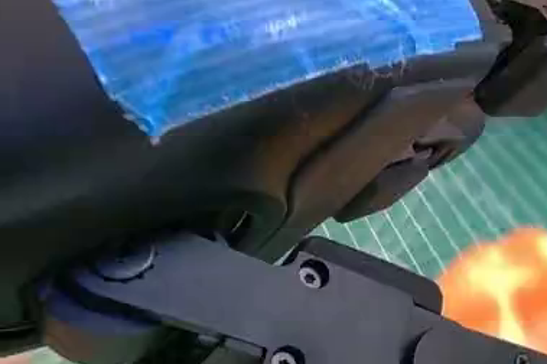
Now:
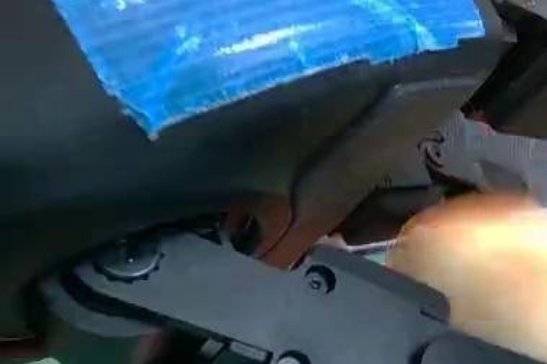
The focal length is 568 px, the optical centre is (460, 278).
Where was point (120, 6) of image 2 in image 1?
moved
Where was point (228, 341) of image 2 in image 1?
on the gripper
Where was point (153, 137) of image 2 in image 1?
on the gripper
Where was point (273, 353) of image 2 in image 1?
on the gripper
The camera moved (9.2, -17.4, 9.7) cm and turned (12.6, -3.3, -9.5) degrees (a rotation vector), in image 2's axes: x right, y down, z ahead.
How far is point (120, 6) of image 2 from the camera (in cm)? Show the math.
Match in image 1: it moved, so can't triangulate
Estimated depth ~ 5.2 cm
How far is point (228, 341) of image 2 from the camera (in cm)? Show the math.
Match in image 1: it moves with the camera, so can't triangulate
Estimated depth ~ 6.7 cm
